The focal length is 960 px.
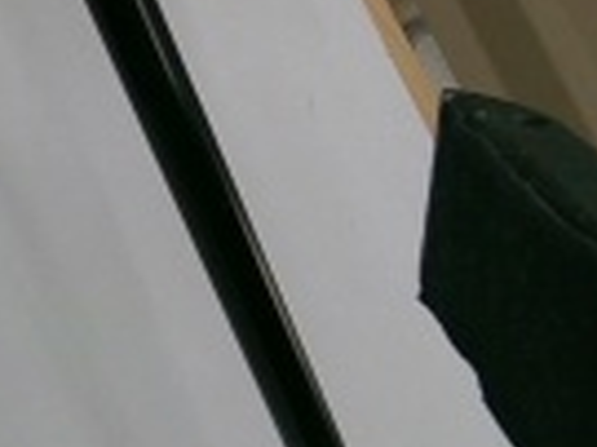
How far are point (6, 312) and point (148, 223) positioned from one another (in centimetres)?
5.6

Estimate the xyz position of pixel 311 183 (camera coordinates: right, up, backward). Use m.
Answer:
(0.003, 0.013, -0.316)

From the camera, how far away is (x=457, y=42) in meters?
1.50

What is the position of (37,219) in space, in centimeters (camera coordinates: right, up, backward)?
(-5.7, 0.1, -20.5)

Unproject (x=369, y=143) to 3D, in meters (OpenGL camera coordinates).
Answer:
(0.025, 0.030, -0.367)

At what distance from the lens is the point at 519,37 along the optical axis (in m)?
1.46

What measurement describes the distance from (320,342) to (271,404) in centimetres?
15.3

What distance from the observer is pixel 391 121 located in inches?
15.56

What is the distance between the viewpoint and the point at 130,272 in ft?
0.73

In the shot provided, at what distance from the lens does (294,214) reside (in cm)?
29.8

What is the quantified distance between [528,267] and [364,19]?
1.119ft

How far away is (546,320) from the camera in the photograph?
8.8 centimetres

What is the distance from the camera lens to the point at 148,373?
21.5 cm

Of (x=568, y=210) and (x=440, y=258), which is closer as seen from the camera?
(x=568, y=210)

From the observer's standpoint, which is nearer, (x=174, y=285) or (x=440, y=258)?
(x=440, y=258)

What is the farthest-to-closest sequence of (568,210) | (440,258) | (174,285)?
(174,285) → (440,258) → (568,210)

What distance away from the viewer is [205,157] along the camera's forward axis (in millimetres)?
113

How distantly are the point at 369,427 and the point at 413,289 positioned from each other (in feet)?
0.24

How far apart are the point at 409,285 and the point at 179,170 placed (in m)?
0.24

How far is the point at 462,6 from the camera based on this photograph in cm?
148.4

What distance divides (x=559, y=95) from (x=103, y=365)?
52.11 inches

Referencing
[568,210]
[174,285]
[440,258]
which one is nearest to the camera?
[568,210]
